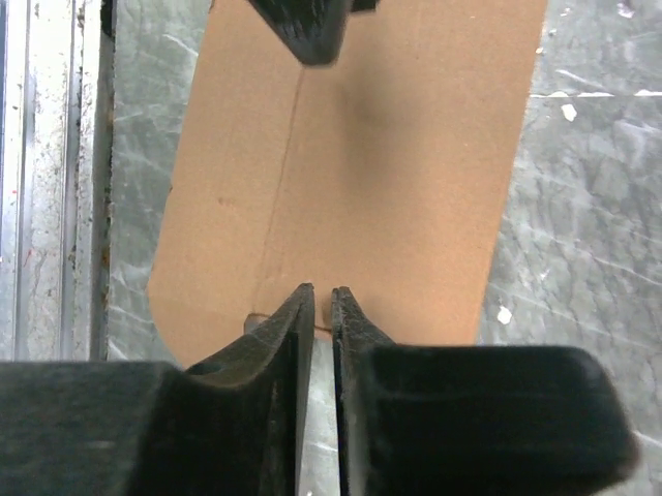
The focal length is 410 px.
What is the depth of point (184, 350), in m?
0.176
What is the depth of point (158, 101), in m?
0.233
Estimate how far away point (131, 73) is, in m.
0.235
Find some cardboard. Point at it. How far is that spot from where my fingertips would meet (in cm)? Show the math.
Where the fingertips would meet: at (330, 291), depth ≈ 14.9 cm
Cardboard: at (357, 175), depth ≈ 16.6 cm
Ahead = object depth − fingertip depth = 16.6 − 14.9 = 1.7 cm
Right of the fingertips ≈ 1.1 cm
Down from the fingertips ≈ -4.5 cm
Distance = √(ahead² + right² + down²) = √(1.7² + 1.1² + (-4.5)²) = 4.9 cm
